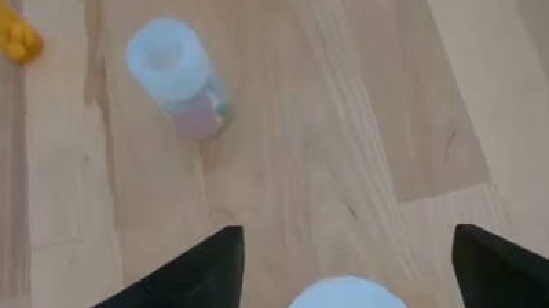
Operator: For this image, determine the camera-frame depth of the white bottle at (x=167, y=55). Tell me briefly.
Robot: Around 18.3 cm.
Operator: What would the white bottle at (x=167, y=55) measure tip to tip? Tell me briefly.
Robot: Estimated 6.2 cm.
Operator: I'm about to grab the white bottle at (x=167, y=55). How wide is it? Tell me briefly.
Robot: The white bottle at (x=167, y=55): about 2.9 cm.
